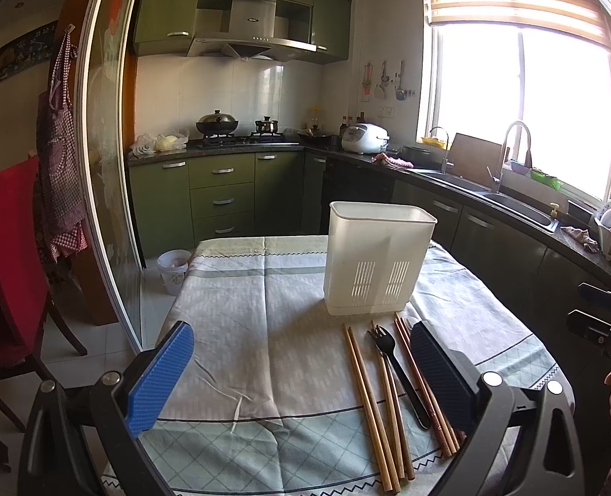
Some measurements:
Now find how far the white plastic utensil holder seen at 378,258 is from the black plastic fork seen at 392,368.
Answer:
Somewhere around 0.15 m.
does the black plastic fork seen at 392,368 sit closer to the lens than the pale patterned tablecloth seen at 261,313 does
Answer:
yes
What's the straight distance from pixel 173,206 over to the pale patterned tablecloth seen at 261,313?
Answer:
About 1.50 m apart.
